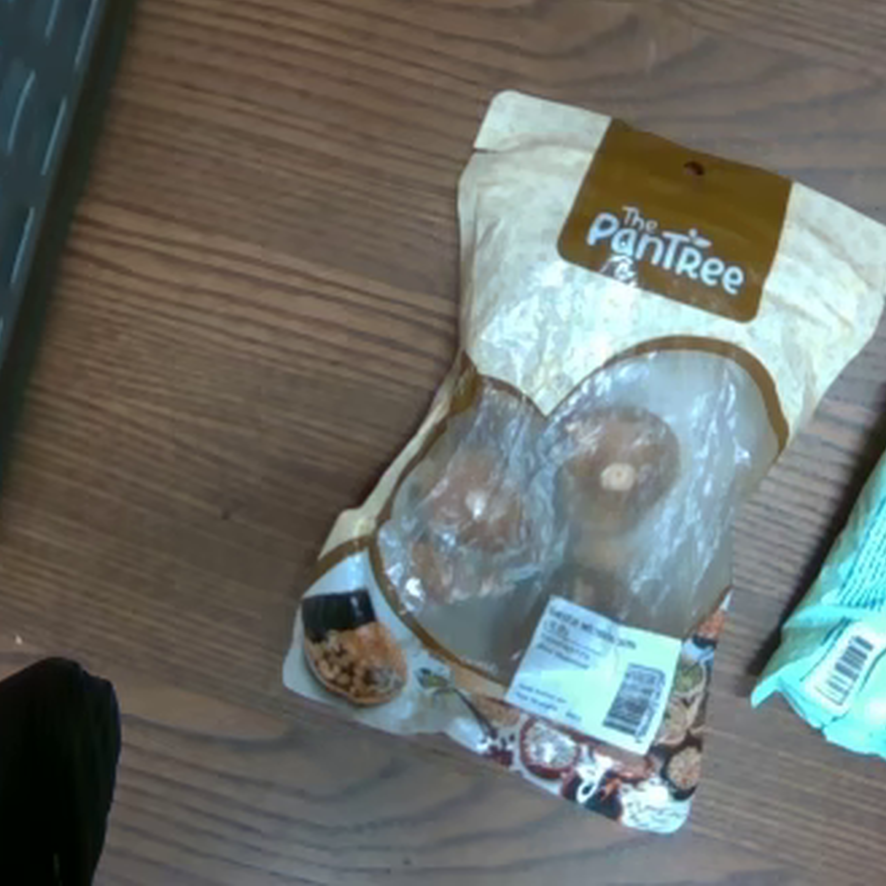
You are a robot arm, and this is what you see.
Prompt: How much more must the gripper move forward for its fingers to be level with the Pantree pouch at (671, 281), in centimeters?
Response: 20.2 centimeters along the approach axis.

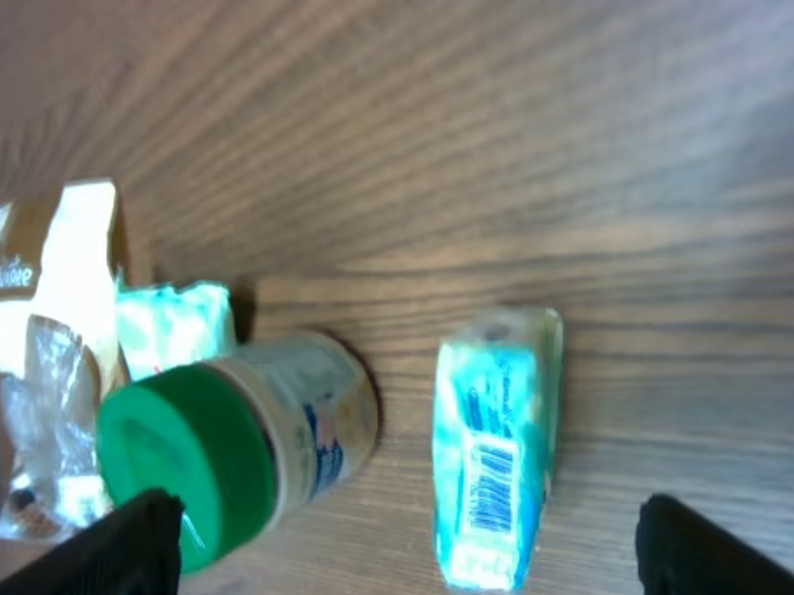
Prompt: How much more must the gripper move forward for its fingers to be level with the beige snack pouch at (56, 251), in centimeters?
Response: 21.9 centimeters along the approach axis.

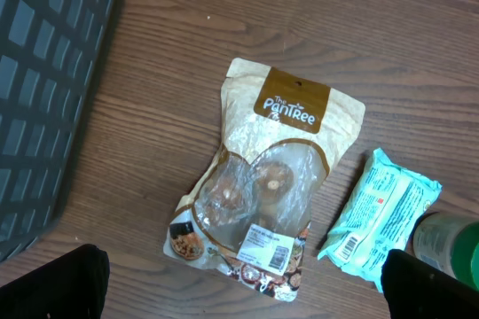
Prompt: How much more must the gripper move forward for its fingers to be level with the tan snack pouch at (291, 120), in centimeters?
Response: 20.4 centimeters along the approach axis.

